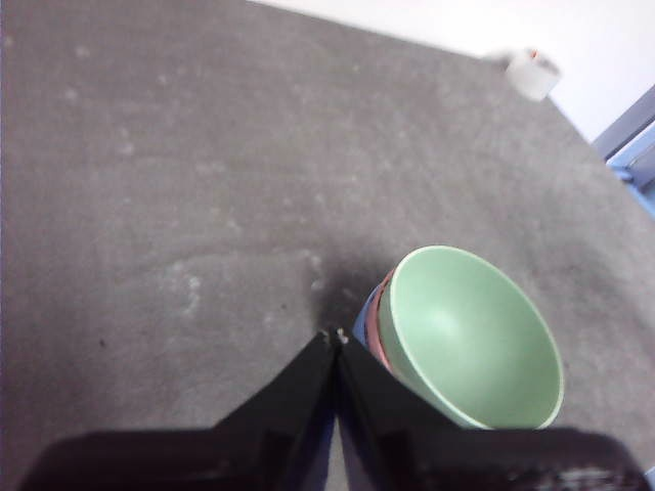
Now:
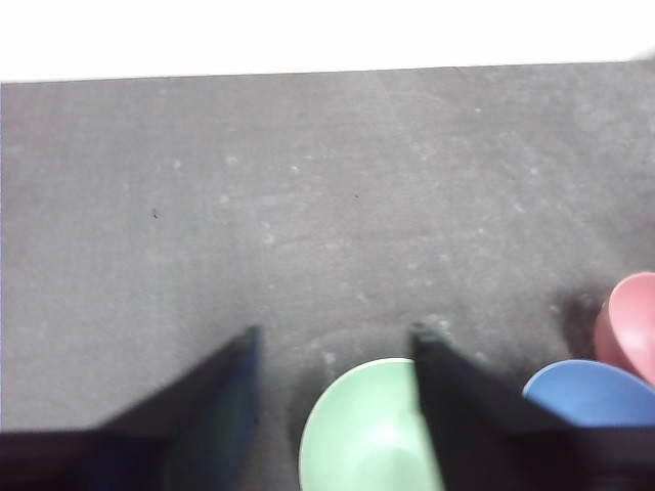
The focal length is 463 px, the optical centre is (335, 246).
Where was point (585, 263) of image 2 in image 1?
[438, 221]
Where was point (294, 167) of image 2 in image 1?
[161, 77]
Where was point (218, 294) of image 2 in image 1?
[57, 199]
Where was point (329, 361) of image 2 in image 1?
[193, 285]
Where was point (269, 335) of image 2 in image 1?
[121, 252]
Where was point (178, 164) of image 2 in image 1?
[10, 42]
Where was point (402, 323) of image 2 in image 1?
[275, 255]
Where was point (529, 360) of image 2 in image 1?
hidden
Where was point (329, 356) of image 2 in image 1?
[193, 280]
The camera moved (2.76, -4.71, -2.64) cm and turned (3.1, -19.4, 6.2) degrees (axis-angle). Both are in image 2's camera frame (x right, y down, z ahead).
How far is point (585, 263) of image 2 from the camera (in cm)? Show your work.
In image 1: (438, 221)
Lens distortion: small
Corrected for the turn = (438, 221) rotated by (-3.1, 19.4, -6.2) degrees = (620, 222)
Disparity in y = 222 - 263 = -41 px
Pixels from centre = 222 - 246 = -24 px
Depth = (focal length × move down - pixels from centre × move ahead) / disparity = (463 × (-4.71) - (-24) × (-2.64)) / (-41) = (-2180.73 - 63.36) / (-41) = -2244.09 / (-41) = 54.7 cm
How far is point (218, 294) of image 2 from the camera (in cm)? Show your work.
In image 1: (57, 199)
Lens distortion: small
Corrected for the turn = (57, 199) rotated by (-3.1, 19.4, -6.2) degrees = (239, 247)
Disparity in y = 247 - 294 = -47 px
Pixels from centre = 247 - 246 = 1 px
Depth = (focal length × move down - pixels from centre × move ahead) / disparity = (463 × (-4.71) - 1 × (-2.64)) / (-47) = (-2180.73 - (-2.64)) / (-47) = -2178.09 / (-47) = 46.3 cm
